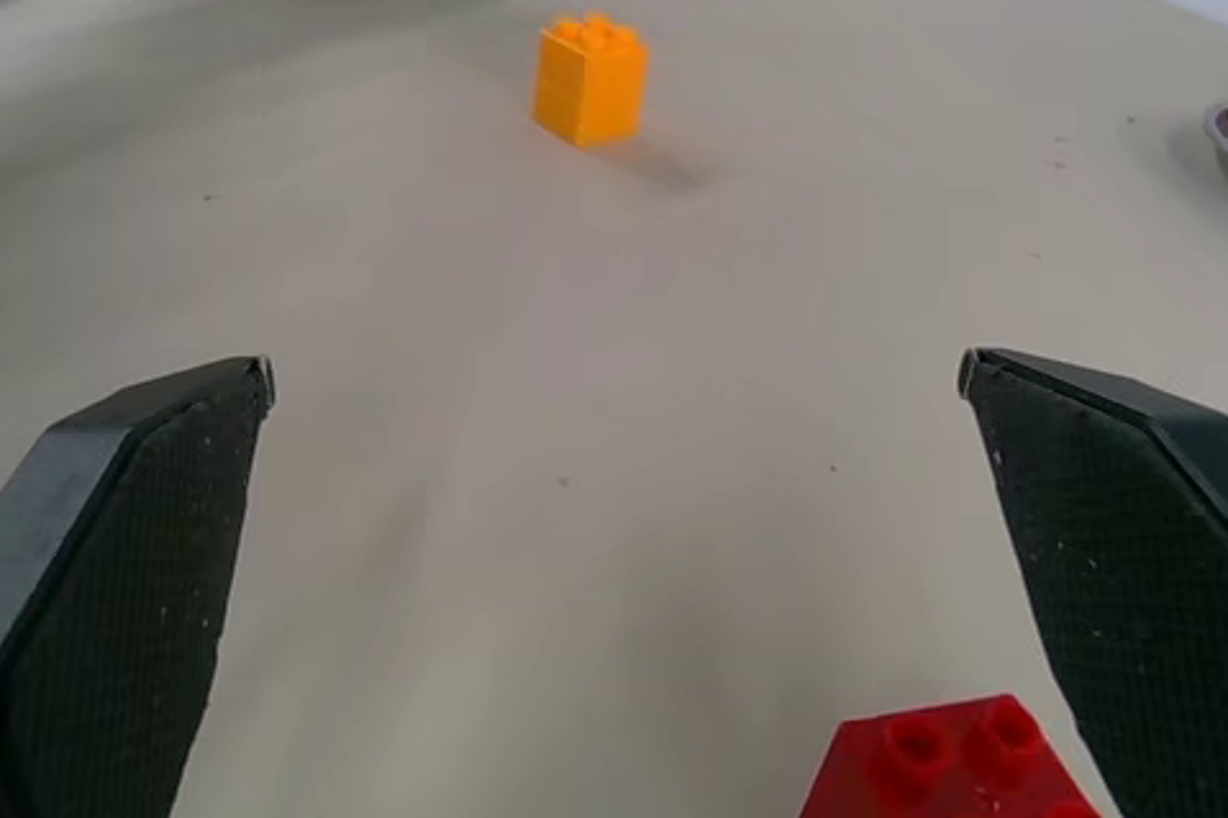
### Is the orange-yellow cube near (x=593, y=60) too wide to be grasped by fingers that can open only to 60 mm?
No.

### Which horizontal direction does the red cube near (x=944, y=816) take toward the orange-yellow cube near (x=593, y=60) in this image, right or left?
Left.

### Toward the orange-yellow cube near (x=593, y=60): does the red cube near (x=944, y=816) go closer to the camera or farther from the camera?
Farther.

